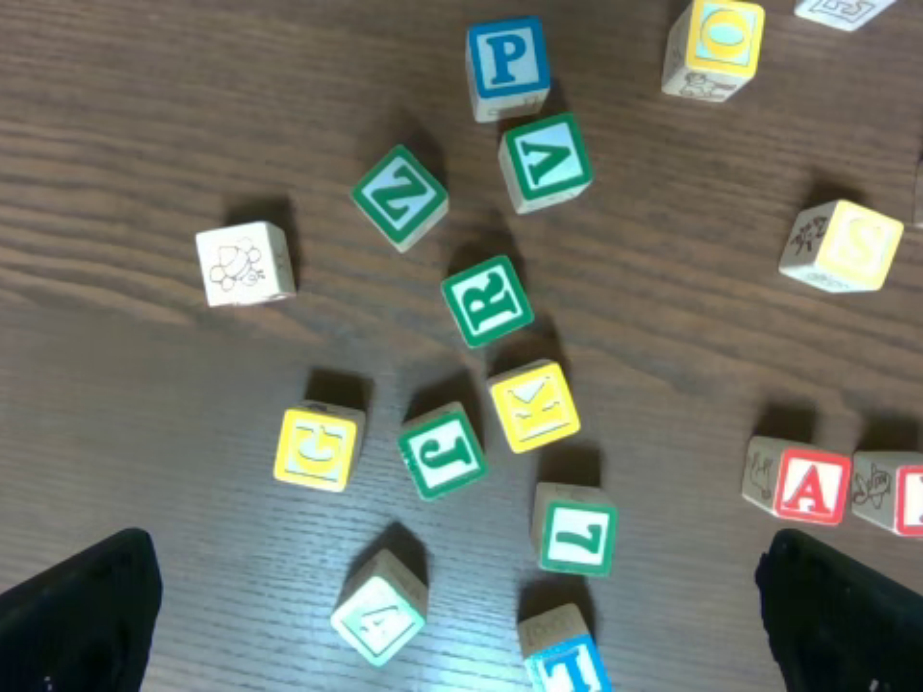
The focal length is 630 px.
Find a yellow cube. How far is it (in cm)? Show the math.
Pixel: (529, 391)
Endpoints: (521, 369), (548, 443)
Span in pixels = √((548 − 521)² + (443 − 369)²) = 79 px
True span ≈ 3.2 cm
Distance = focal length × true span ÷ span in pixels = 630 × 3.2 ÷ 79 = 25.5 cm
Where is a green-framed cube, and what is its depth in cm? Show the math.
Pixel: (400, 198)
Endpoints: (372, 169), (431, 228)
Span in pixels = √((431 − 372)² + (228 − 169)²) = 83 px
True span ≈ 3.3 cm
Distance = focal length × true span ÷ span in pixels = 630 × 3.3 ÷ 83 = 25.0 cm
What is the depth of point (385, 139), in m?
0.28
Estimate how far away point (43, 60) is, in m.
0.28
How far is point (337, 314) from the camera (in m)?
0.28
